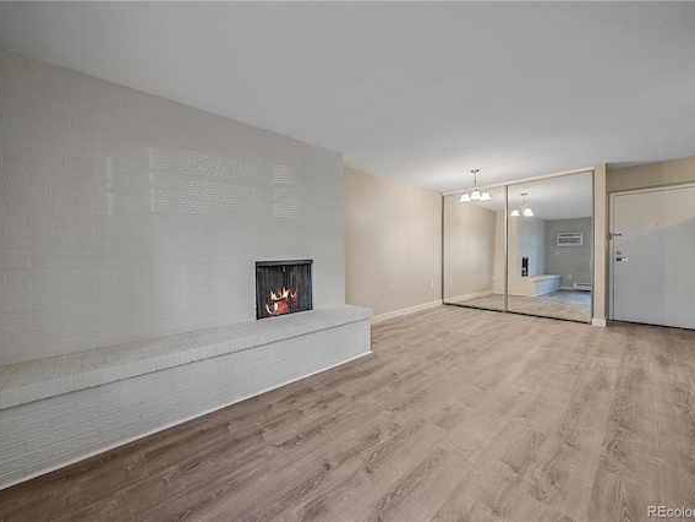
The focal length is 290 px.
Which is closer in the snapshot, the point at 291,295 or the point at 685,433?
the point at 685,433

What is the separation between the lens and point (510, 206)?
5554 millimetres

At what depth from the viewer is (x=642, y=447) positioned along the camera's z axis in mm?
1833

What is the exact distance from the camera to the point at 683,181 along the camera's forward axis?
14.5 ft

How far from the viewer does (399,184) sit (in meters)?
5.35

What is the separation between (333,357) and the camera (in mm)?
3105

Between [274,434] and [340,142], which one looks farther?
[340,142]

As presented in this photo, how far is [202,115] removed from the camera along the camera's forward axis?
2.59m

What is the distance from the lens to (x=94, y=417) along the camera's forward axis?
5.64 feet

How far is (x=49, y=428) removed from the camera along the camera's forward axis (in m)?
1.58

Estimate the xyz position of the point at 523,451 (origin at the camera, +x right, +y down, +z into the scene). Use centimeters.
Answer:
(105, 115, 178)

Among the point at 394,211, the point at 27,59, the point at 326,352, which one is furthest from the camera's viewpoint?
the point at 394,211

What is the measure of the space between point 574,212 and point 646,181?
977 millimetres

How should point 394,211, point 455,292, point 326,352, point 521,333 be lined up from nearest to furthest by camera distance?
1. point 326,352
2. point 521,333
3. point 394,211
4. point 455,292

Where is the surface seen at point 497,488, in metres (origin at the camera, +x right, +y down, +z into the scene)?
(0.76, 1.16, 1.50)

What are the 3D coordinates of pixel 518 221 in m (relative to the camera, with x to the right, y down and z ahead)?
(3.19, -0.75, 5.56)

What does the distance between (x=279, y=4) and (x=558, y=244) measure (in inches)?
218

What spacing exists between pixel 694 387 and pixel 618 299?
2819mm

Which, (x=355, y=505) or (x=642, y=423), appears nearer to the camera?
(x=355, y=505)

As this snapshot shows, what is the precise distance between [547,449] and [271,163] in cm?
326

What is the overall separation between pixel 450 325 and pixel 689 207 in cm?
378

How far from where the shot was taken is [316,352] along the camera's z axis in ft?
9.64

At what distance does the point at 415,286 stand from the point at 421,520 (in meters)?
4.58
